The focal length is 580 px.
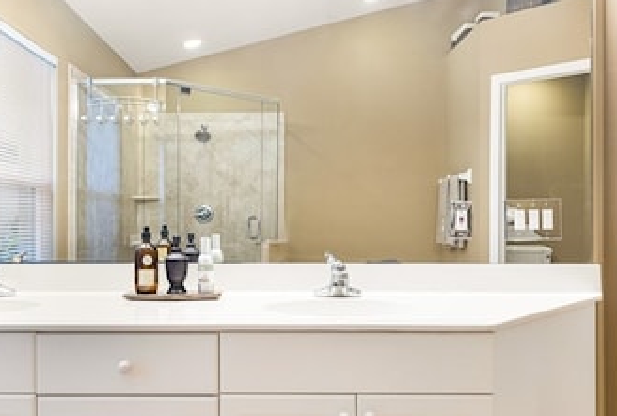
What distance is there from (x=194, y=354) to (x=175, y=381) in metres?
0.08

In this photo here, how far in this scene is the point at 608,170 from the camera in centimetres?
205

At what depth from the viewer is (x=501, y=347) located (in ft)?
4.67

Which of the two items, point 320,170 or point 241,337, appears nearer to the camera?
point 241,337

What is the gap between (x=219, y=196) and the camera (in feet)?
6.29

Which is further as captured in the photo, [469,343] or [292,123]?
[292,123]

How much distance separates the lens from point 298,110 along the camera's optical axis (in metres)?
1.98

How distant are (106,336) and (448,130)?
4.32 feet

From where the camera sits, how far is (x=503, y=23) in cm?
205

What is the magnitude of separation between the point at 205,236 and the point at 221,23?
725 mm

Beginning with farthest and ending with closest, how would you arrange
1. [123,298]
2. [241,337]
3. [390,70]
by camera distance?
[390,70]
[123,298]
[241,337]

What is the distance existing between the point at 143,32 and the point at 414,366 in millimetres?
1388

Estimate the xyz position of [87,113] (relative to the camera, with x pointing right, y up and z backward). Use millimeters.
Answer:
(-756, 320, -1904)

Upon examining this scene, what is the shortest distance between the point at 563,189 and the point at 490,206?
239 mm

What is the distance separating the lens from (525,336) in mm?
1525

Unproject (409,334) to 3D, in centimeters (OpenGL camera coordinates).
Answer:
(23, -30, -138)

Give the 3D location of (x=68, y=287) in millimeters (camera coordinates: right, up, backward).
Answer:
(-803, -264, -1822)

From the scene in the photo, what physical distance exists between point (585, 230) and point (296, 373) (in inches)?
46.7

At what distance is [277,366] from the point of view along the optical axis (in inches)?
52.6

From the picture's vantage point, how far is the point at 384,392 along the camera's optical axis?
1.36 metres

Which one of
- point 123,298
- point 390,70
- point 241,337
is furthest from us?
point 390,70

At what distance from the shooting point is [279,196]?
1955 millimetres

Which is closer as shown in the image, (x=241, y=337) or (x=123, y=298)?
(x=241, y=337)
